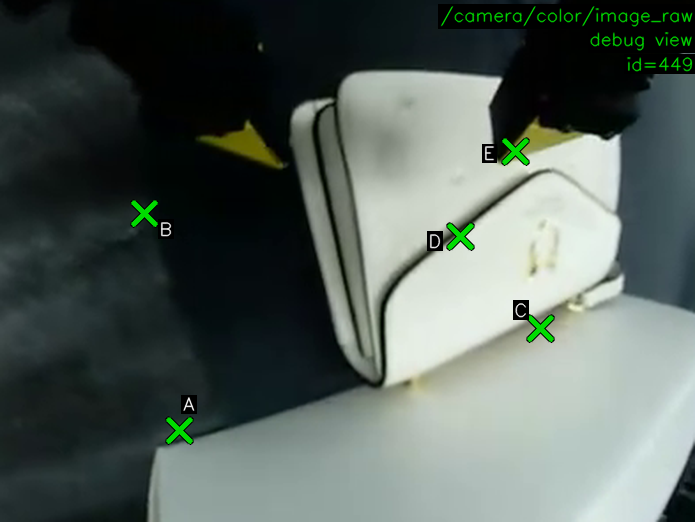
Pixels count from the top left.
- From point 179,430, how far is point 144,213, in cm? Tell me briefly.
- Roughly 10.9 centimetres in a straight line.
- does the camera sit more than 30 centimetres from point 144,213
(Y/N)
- N
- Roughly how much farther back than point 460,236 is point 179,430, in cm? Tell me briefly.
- 2.5 centimetres more distance.
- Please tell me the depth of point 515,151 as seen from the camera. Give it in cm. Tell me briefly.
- About 9.7 centimetres.
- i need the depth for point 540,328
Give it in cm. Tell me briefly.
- 24.0 centimetres or so.
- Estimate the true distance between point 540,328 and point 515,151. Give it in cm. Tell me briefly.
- About 18.7 centimetres.
